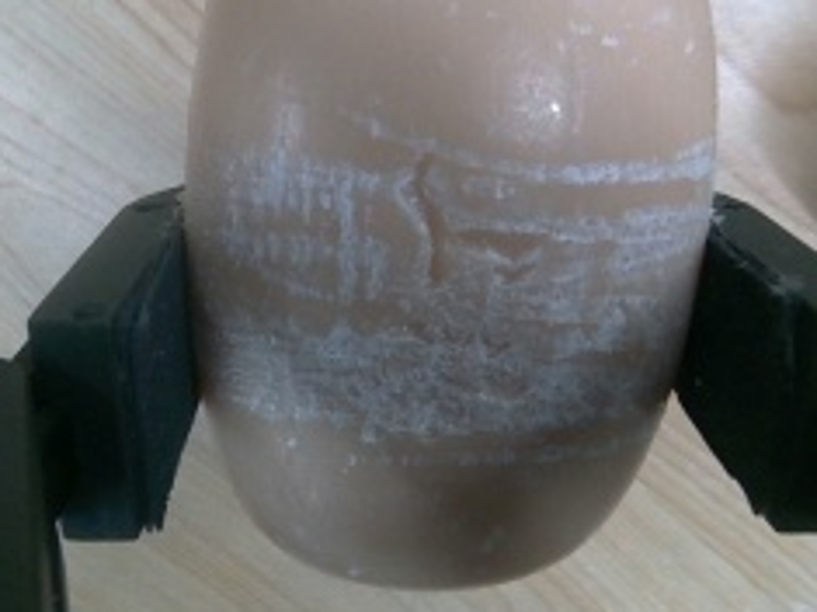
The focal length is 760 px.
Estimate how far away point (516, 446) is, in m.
0.079
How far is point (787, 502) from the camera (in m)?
0.075
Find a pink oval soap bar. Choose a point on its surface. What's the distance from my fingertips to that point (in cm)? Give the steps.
Where the fingertips would meet: at (447, 273), depth ~ 11.2 cm
Pink oval soap bar: at (446, 172), depth ~ 7.0 cm
Forward = object depth - fingertip depth = 7.0 - 11.2 = -4.2 cm
Right of the fingertips ~ -0.3 cm
Down from the fingertips ~ -1.2 cm
Straight-line distance = sqrt(forward**2 + right**2 + down**2) = sqrt((-4.2)**2 + (-0.3)**2 + (-1.2)**2) = 4.4 cm
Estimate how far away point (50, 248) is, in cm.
14.8
